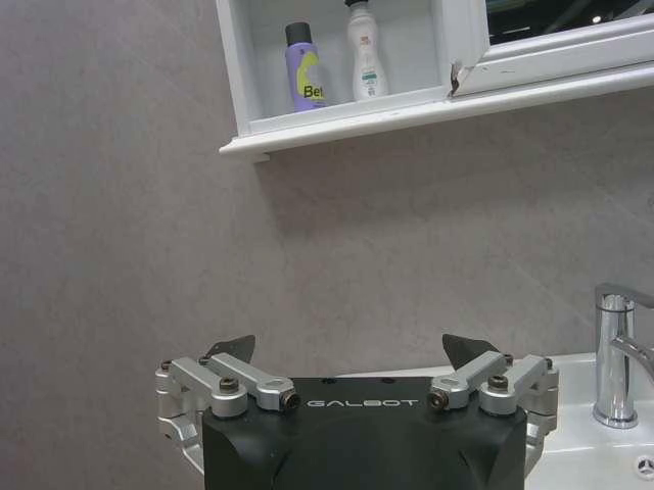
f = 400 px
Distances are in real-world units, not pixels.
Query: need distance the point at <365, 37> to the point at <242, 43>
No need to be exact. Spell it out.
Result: seventeen centimetres
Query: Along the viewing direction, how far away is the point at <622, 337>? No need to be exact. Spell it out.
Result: fifty centimetres
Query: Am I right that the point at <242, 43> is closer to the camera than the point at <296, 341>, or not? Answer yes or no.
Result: yes
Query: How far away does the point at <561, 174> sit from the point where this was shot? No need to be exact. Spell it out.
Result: fifty-seven centimetres
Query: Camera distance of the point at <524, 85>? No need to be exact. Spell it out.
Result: forty-seven centimetres
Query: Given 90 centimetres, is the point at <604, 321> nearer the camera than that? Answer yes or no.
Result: yes
